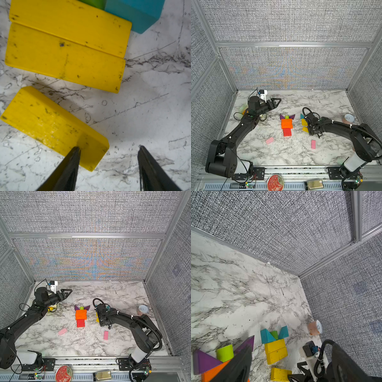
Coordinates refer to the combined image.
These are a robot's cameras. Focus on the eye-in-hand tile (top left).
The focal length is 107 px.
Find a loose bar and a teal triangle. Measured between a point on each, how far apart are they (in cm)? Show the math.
Loose bar: at (53, 127), depth ≈ 8.9 cm
Teal triangle: at (139, 14), depth ≈ 8.2 cm
Difference in the image plane ≈ 10.8 cm
Depth difference = 8.9 - 8.2 = 0.7 cm
Total distance = √(difference in the image plane² + depth difference²) = √(10.8² + 0.7²) = 10.8 cm
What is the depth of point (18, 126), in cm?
8.5
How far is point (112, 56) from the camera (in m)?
0.092
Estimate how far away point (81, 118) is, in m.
0.109
